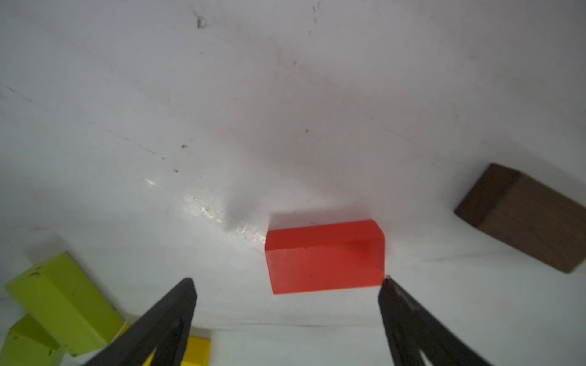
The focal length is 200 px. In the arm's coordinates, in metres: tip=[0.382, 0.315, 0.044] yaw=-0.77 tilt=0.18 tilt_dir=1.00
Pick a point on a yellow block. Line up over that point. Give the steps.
Yellow block: at (196, 348)
Spot straight below the gripper: (284, 268)
Error right in the picture ≈ -0.061 m
Error up in the picture ≈ -0.071 m
Picture right, in the arm's axes = (cos(yaw), sin(yaw)) = (cos(-0.77), sin(-0.77)) = (0.718, -0.696)
Picture up, in the arm's axes = (-sin(yaw), cos(yaw)) = (0.696, 0.718)
Move = error right · picture right + error up · picture up = -0.061 · (0.718, -0.696) + (-0.071) · (0.696, 0.718) = (-0.093, -0.009) m
Goal = tip + move = (0.382, 0.315) + (-0.093, -0.009) = (0.289, 0.306) m
Distance to move = √((-0.093)² + (-0.009)²) = 0.093 m
Lined up already (within 0.02 m)? 0.093 ≥ 0.02, so no
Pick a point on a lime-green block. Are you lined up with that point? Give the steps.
Lime-green block: at (53, 290)
Spot straight below the gripper: (284, 268)
Error right in the picture ≈ -0.133 m
Error up in the picture ≈ -0.017 m
Picture right, in the arm's axes = (cos(yaw), sin(yaw)) = (cos(-0.77), sin(-0.77)) = (0.718, -0.696)
Picture up, in the arm's axes = (-sin(yaw), cos(yaw)) = (0.696, 0.718)
Move = error right · picture right + error up · picture up = -0.133 · (0.718, -0.696) + (-0.017) · (0.696, 0.718) = (-0.107, 0.080) m
Goal = tip + move = (0.382, 0.315) + (-0.107, 0.080) = (0.275, 0.395) m
Distance to move = √((-0.107)² + 0.080²) = 0.134 m
Lined up (within 0.02 m)? 0.134 ≥ 0.02, so no
